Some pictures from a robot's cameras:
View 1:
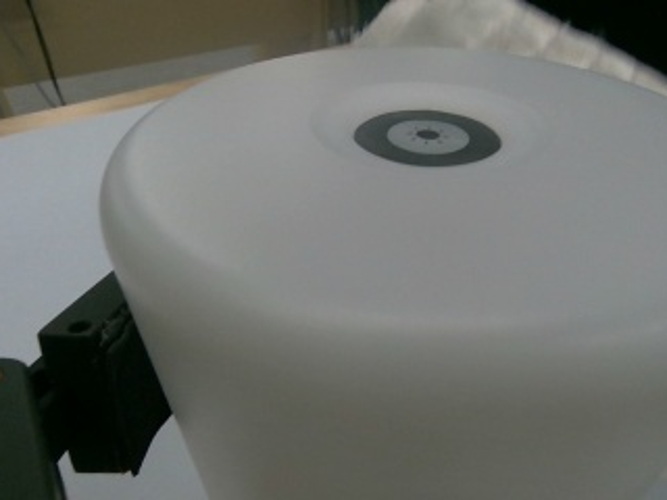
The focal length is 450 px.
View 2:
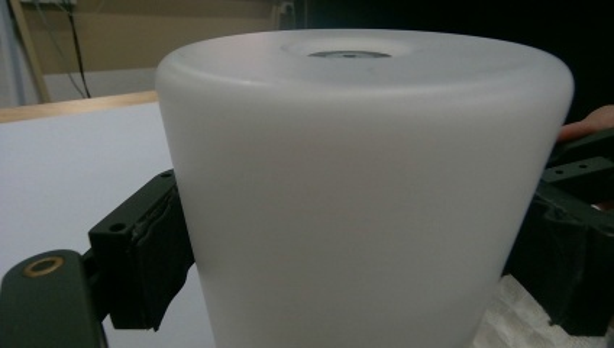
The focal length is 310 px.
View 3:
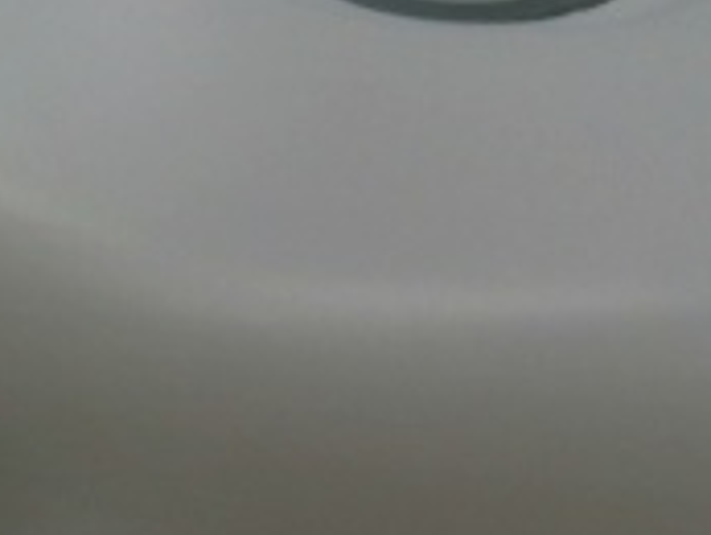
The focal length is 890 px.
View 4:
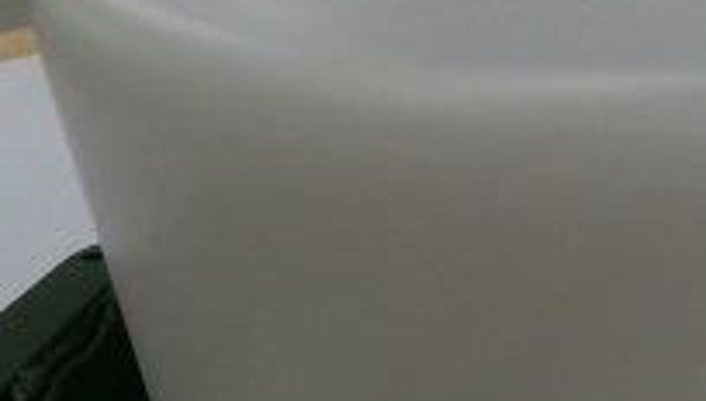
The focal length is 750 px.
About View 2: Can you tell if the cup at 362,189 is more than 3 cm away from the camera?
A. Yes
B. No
A

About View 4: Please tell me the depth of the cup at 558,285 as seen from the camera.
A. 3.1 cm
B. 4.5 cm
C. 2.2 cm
B

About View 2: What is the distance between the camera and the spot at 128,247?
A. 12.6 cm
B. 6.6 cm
B

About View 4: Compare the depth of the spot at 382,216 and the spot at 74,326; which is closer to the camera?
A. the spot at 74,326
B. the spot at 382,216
B

